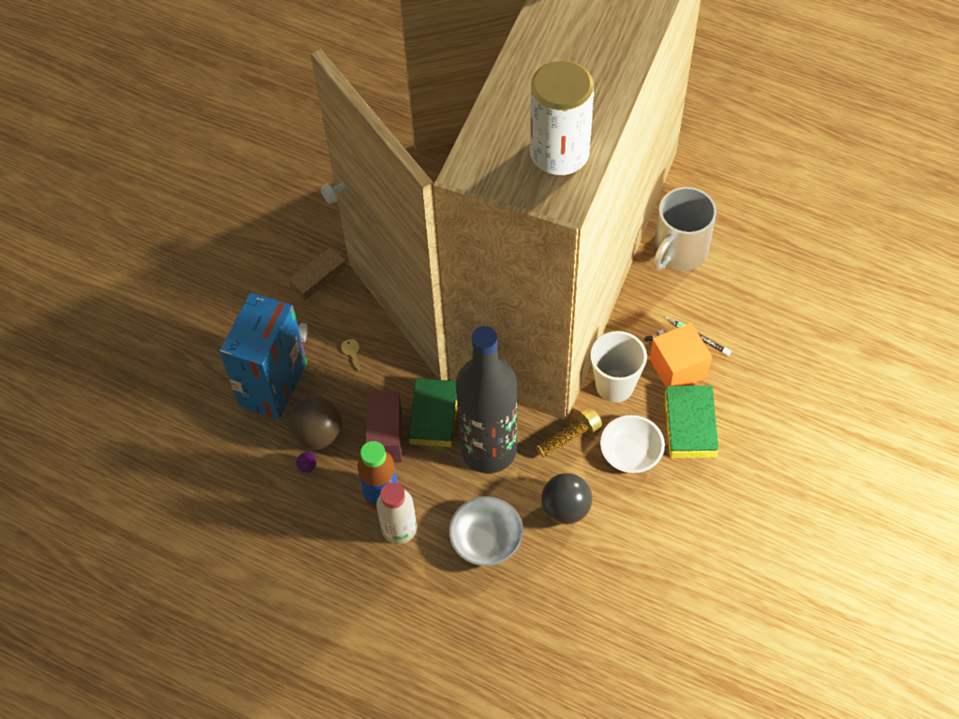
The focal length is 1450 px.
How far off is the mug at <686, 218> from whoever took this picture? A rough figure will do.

7 ft

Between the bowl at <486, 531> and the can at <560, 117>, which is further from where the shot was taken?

the bowl

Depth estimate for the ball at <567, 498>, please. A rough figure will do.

6 ft

